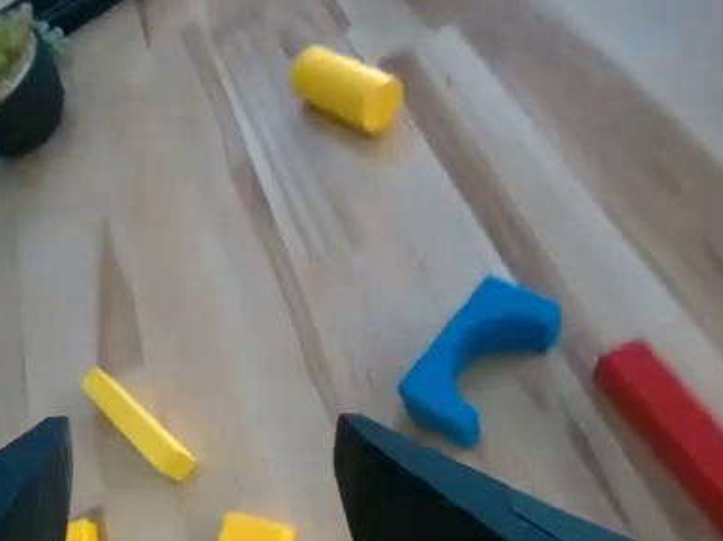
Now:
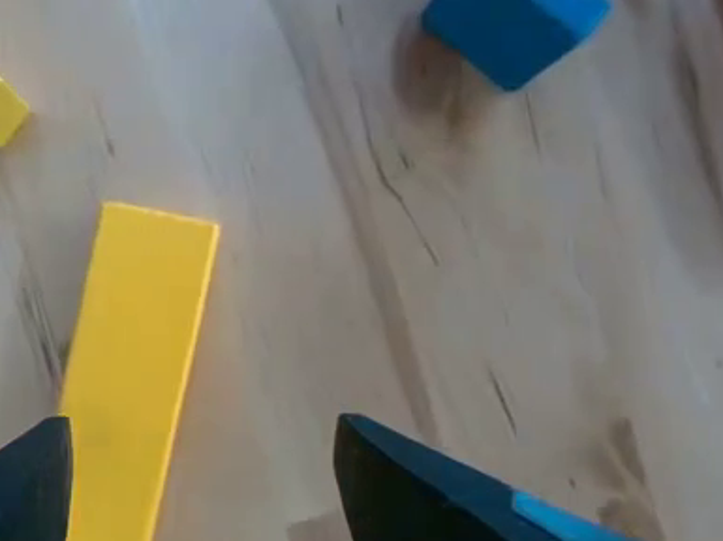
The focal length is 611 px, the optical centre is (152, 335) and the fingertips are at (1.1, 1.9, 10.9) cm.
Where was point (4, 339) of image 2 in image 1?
out of view
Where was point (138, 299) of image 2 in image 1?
out of view
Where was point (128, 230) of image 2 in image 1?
[239, 528]
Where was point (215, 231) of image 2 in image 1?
[289, 532]
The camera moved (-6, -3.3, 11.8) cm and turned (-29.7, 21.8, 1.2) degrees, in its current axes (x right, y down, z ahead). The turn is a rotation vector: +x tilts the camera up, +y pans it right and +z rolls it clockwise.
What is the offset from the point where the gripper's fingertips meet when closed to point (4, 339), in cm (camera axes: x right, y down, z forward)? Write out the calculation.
Match in image 1: out of view, so can't triangulate
Depth: about 16.3 cm
Right of the camera = (x - centre x) * depth / focal length = (4 - 152) * 16.3 / 611 = -3.9 cm
Down from the camera = (y - centre y) * depth / focal length = (339 - 335) * 16.3 / 611 = 0.1 cm
From the fingertips = (right, down, depth) - fingertips = (-3.9, 0.1, 16.3) - (1.1, 1.9, 10.9) = (-5.0, -1.8, 5.4) cm
Would closing now pinch that exact spot? no
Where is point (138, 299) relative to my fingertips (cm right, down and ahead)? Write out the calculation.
Match in image 1: out of view, so can't triangulate
Depth: about 14.5 cm
Right of the camera = (x - centre x) * depth / focal length = (138 - 152) * 14.5 / 611 = -0.3 cm
Down from the camera = (y - centre y) * depth / focal length = (299 - 335) * 14.5 / 611 = -0.9 cm
From the fingertips = (right, down, depth) - fingertips = (-0.3, -0.9, 14.5) - (1.1, 1.9, 10.9) = (-1.4, -2.8, 3.6) cm
Would closing now pinch that exact spot? no
